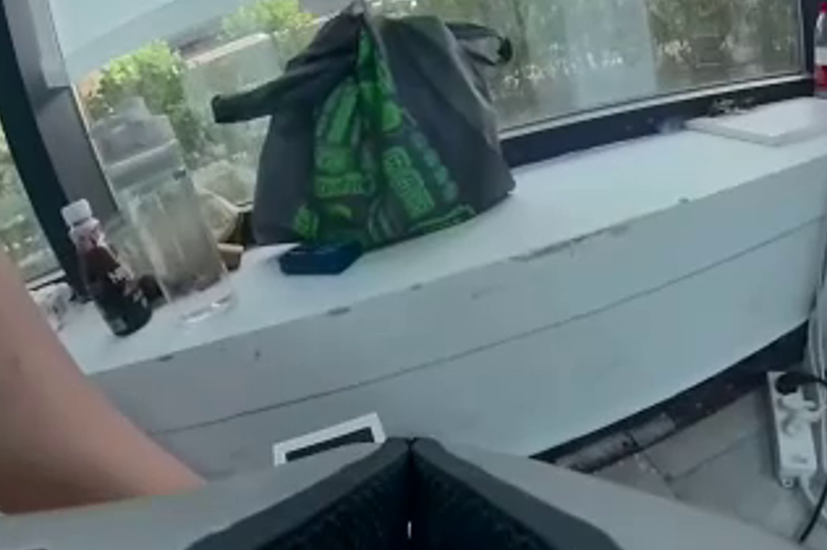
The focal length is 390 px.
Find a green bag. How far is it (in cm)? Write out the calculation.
Pixel: (365, 137)
Edges: (257, 166), (486, 85)
Span in pixels = √((486 − 257)² + (166 − 85)²) = 243 px
True span ≈ 30.1 cm
Distance from the camera = focal length × true span / span in pixels = 390 × 30.1 / 243 = 48.3 cm
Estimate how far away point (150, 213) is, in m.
0.361
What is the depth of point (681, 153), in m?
0.532
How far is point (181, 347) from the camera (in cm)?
36.6
